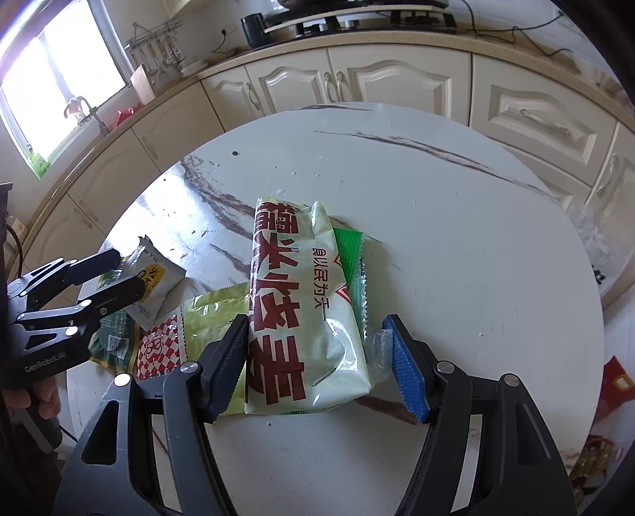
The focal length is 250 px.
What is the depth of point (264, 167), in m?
0.255
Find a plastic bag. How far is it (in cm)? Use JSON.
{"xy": [305, 355], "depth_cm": 9.7}
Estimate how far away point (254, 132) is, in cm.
32.6
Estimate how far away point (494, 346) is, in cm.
10.4
